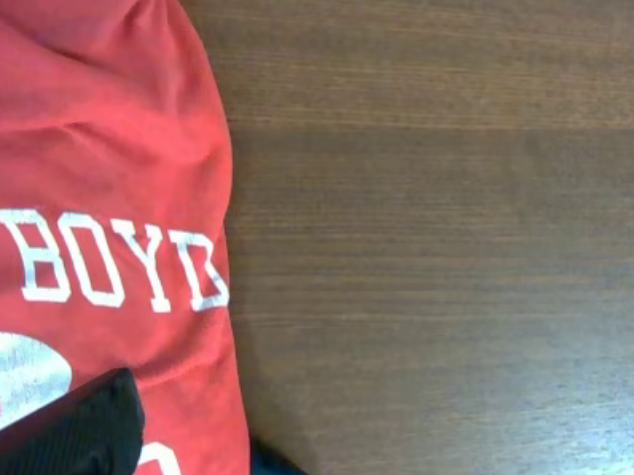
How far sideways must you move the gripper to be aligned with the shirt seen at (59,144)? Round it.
That's 14 cm left.
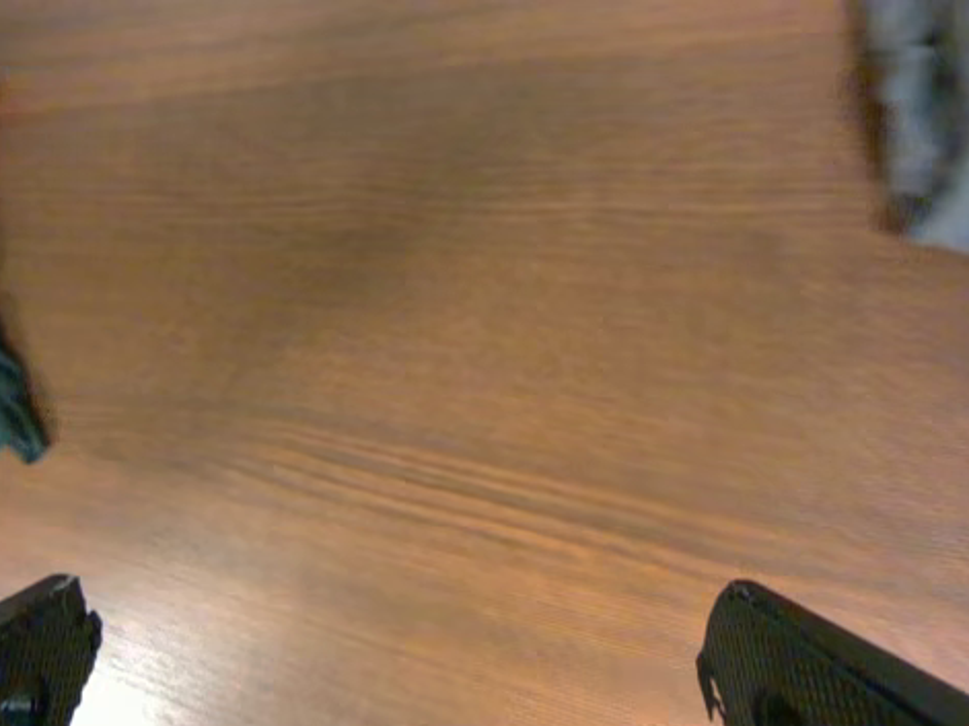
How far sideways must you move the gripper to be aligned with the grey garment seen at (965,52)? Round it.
That's 23 cm right.
